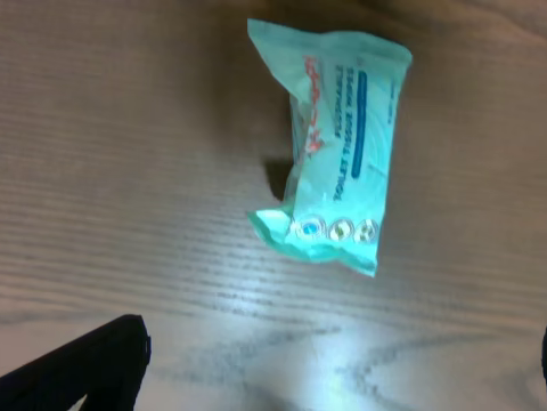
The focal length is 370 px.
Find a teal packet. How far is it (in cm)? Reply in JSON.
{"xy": [339, 69], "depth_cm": 16.5}
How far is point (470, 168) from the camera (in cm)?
22.2
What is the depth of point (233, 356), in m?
0.23
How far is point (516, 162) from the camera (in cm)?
22.4
